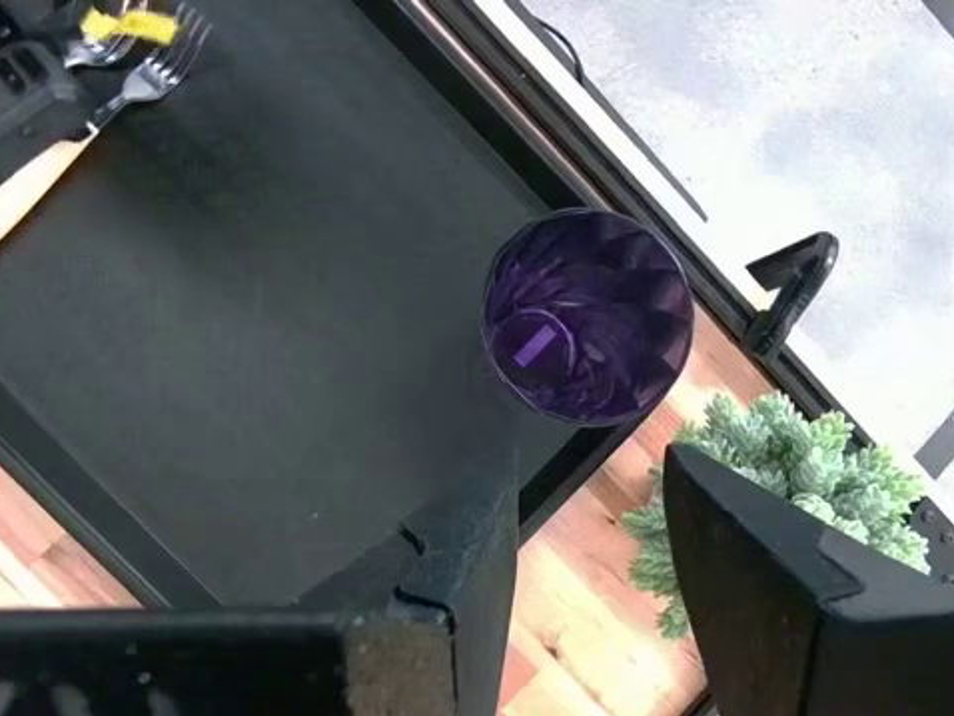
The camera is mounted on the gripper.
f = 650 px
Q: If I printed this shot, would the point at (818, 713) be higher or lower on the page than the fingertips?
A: lower
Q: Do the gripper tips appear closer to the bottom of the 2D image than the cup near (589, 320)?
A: yep
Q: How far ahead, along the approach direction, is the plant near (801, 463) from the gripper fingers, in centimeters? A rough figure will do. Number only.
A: 19
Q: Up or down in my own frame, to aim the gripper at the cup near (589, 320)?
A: down
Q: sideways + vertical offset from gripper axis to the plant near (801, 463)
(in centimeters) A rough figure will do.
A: 12 to the right, 11 down
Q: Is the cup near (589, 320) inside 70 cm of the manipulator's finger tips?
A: yep
